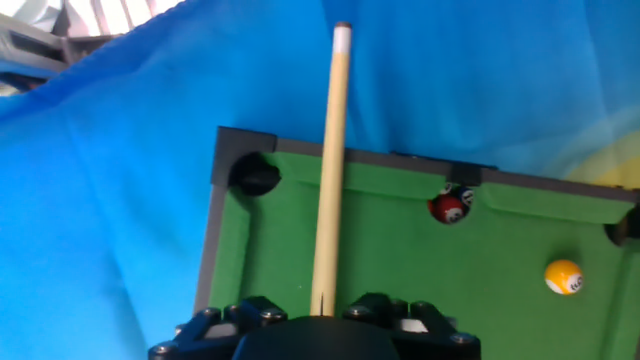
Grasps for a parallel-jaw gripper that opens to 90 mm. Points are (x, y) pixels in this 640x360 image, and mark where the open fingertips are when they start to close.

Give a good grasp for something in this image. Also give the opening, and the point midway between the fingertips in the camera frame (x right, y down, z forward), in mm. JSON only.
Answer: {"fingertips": [[521, 275], [590, 271]], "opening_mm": 57, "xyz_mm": [178, 75, 347]}

